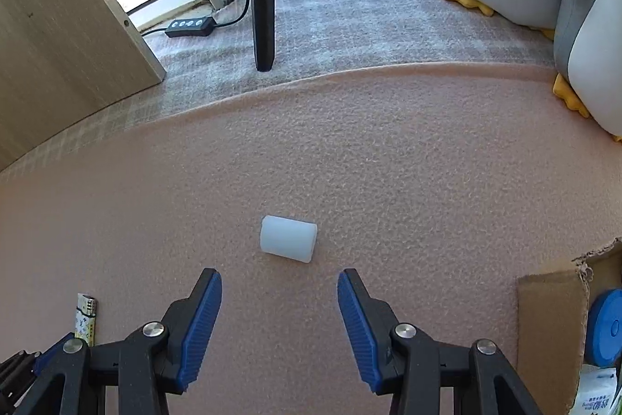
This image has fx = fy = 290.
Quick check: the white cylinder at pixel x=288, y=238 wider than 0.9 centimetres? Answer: yes
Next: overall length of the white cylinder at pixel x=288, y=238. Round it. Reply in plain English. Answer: My estimate is 3 centimetres.
